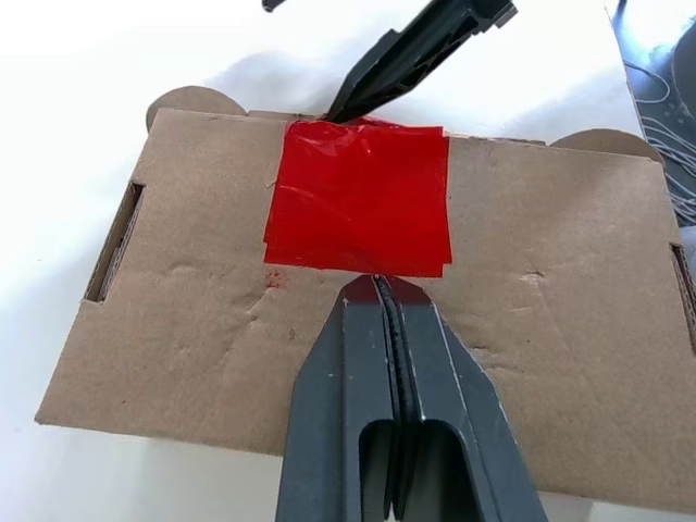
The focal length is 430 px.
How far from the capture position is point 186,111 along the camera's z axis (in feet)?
0.448

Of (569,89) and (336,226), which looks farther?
(569,89)

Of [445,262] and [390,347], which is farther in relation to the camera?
[445,262]

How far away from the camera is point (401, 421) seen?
0.062 metres

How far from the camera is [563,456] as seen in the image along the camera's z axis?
89 mm

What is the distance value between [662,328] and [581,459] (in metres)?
0.041

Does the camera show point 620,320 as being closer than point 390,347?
No

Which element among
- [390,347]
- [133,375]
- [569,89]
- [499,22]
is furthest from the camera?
[569,89]

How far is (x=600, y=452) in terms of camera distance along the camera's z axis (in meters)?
0.090

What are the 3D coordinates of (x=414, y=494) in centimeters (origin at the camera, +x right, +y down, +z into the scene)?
(1.0, 3.5, 6.3)

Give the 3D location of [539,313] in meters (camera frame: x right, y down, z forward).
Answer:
(0.048, 0.013, 0.105)

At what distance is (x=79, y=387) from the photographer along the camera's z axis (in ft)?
0.312

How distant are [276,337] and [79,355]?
0.046m

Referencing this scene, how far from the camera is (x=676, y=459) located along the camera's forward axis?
0.089 meters

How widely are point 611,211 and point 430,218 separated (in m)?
0.052

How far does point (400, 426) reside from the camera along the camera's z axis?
2.42 inches

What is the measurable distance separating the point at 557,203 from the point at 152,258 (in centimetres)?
11.2

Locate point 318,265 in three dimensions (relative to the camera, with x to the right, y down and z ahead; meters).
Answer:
(-0.007, 0.001, 0.112)

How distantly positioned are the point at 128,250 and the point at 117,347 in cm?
2.7

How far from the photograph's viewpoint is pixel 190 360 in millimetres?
99

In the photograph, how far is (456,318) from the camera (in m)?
0.104

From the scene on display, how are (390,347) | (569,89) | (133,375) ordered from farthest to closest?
(569,89) → (133,375) → (390,347)
